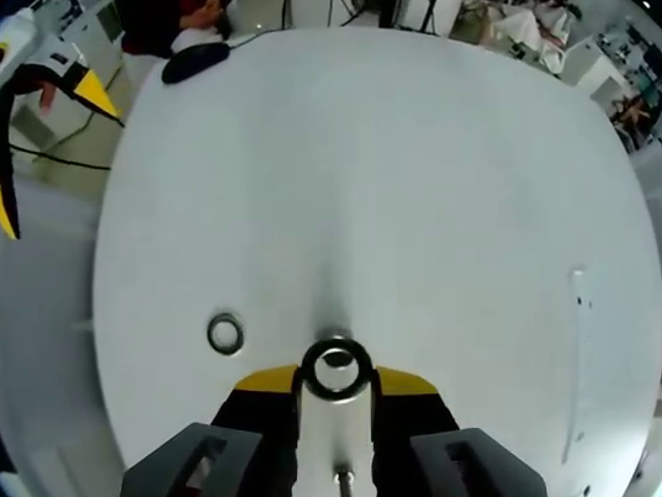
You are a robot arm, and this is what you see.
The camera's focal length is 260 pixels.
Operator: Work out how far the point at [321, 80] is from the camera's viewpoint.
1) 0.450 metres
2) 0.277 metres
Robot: 2
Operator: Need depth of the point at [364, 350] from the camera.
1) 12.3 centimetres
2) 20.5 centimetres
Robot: 1
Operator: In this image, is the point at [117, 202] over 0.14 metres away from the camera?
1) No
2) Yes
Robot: 2
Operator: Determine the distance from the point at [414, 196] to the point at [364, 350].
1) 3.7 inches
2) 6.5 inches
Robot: 2
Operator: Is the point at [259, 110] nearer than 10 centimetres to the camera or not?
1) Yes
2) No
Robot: 2
